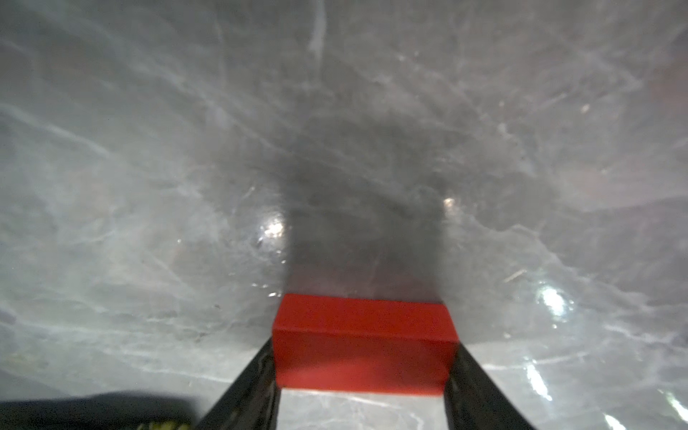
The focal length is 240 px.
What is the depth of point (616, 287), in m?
0.088
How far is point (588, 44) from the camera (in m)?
0.058
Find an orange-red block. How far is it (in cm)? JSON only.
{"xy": [359, 345], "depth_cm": 7.9}
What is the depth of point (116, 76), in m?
0.062
